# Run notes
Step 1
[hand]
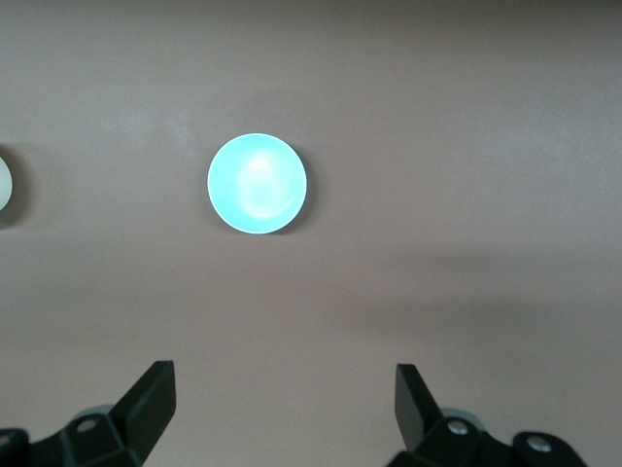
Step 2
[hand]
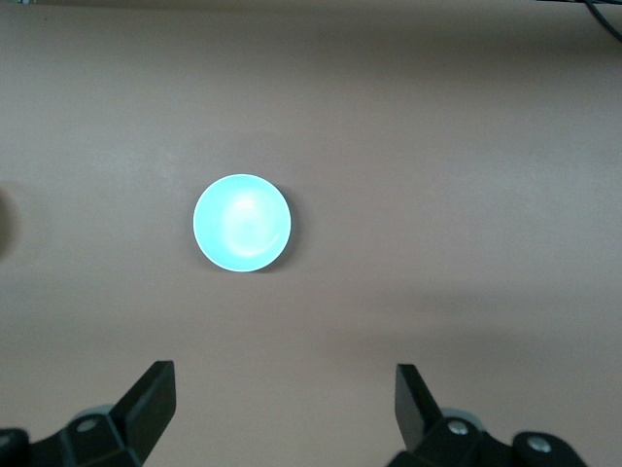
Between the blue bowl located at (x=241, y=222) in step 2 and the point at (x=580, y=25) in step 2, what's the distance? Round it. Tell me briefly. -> Around 20 in.
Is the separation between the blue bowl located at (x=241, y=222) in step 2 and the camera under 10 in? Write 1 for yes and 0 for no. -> 0
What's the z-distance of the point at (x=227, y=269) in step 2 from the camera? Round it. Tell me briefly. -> Approximately 19 in.
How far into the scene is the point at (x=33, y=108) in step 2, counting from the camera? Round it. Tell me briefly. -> 20 in or so.
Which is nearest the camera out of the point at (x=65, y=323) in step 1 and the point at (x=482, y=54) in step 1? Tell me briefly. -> That would be the point at (x=482, y=54) in step 1.
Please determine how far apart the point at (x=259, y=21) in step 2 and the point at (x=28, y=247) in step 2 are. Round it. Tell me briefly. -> approx 17 in
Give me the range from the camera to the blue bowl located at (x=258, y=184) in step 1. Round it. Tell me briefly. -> Roughly 19 in from the viewpoint.
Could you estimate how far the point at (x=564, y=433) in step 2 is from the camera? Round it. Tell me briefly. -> 20 in.
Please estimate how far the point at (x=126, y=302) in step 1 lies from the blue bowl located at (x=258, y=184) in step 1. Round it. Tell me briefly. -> About 10 in, straight-line.
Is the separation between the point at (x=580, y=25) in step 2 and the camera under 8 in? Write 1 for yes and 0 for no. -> 0
